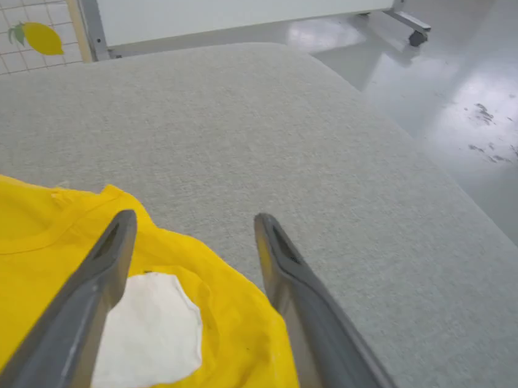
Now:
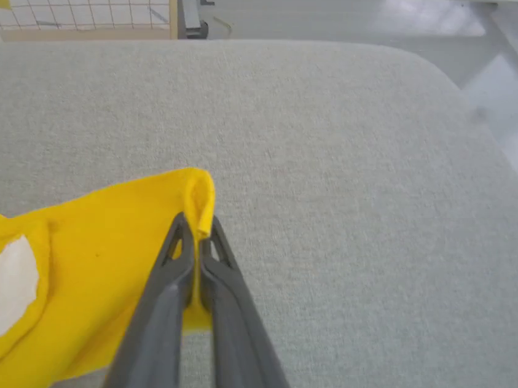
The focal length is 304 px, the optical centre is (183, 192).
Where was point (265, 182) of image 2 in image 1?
[143, 146]
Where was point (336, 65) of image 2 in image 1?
[202, 59]
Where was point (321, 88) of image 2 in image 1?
[189, 76]
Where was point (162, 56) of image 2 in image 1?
[52, 77]
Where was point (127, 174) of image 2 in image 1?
[16, 163]
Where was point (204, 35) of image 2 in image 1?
hidden
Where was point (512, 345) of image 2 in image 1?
[378, 224]
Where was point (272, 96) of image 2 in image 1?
[148, 87]
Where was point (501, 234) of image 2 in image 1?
[352, 146]
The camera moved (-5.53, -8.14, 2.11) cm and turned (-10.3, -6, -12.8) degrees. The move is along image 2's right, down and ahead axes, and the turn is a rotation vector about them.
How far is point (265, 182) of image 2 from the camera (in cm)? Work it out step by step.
In image 1: (143, 146)
Lens distortion: small
Without the rotation = (143, 146) rotated by (10.3, 6, 12.8) degrees = (192, 84)
Disparity in y = 84 - 182 = -98 px
Pixels from centre = 84 - 192 = -108 px
Depth = (focal length · move down - pixels from centre · move ahead) / disparity = (304 · (-8.14) - (-108) · 2.11) / (-98) = (-2474.56 - (-227.88)) / (-98) = -2246.68 / (-98) = 22.9 cm
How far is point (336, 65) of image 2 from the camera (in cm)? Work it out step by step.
In image 1: (202, 59)
Lens distortion: small
Without the rotation = (202, 59) rotated by (10.3, 6, 12.8) degrees = (277, -3)
Disparity in y = -3 - 65 = -68 px
Pixels from centre = -3 - 192 = -195 px
Depth = (focal length · move down - pixels from centre · move ahead) / disparity = (304 · (-8.14) - (-195) · 2.11) / (-68) = (-2474.56 - (-411.45)) / (-68) = -2063.11 / (-68) = 30.3 cm
